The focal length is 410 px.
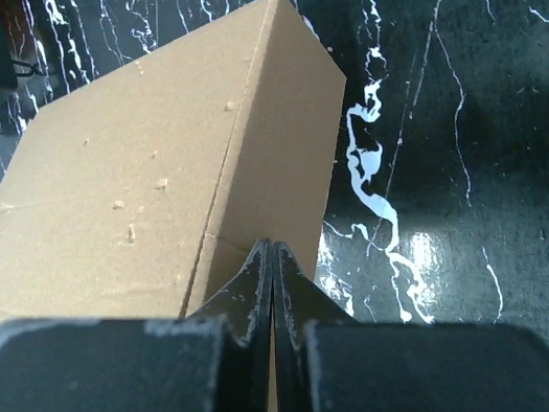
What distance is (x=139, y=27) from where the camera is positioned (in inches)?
12.90

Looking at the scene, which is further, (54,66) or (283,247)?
(54,66)

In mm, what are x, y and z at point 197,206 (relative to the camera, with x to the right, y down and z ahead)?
(-27, 0, 145)

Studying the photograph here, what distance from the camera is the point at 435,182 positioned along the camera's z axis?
0.216 metres

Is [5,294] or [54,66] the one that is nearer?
[5,294]

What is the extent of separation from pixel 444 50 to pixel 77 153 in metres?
0.202

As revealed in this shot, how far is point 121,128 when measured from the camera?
20.4cm

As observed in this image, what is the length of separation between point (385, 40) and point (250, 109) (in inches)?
4.09

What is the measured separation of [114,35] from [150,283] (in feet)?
0.942

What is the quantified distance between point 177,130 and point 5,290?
14.5 cm

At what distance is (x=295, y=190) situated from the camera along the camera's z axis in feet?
0.546

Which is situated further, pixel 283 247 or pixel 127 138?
pixel 127 138

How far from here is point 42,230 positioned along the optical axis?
0.222 meters

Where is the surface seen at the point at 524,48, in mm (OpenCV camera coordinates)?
(109, -69, 174)

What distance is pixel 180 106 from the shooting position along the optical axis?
17.5cm

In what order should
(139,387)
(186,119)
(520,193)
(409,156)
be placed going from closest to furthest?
(139,387), (186,119), (520,193), (409,156)

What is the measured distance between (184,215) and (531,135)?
15.7cm

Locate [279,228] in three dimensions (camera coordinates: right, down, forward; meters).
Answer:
(0.002, 0.009, 0.158)

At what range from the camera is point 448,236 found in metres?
0.221

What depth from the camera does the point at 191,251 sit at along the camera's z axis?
138mm

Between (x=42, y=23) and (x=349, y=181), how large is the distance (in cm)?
38.1

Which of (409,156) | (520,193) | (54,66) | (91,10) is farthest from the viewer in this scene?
(54,66)

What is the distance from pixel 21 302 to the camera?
20.7 centimetres
